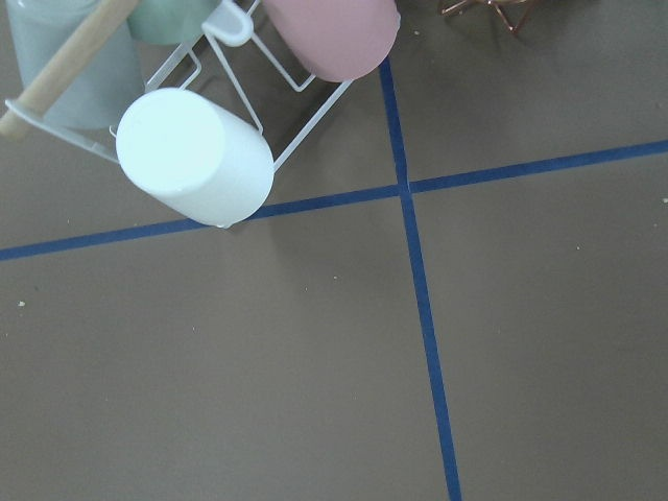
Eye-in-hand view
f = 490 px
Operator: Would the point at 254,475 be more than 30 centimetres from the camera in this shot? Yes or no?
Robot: yes
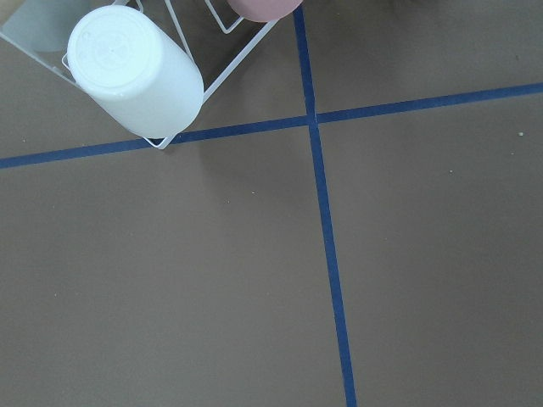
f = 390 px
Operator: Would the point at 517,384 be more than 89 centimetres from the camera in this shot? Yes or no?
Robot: no
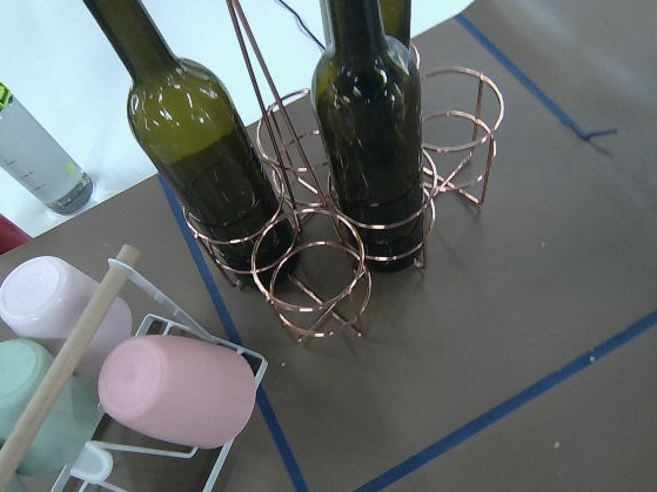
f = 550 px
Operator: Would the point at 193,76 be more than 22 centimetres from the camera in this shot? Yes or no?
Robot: yes
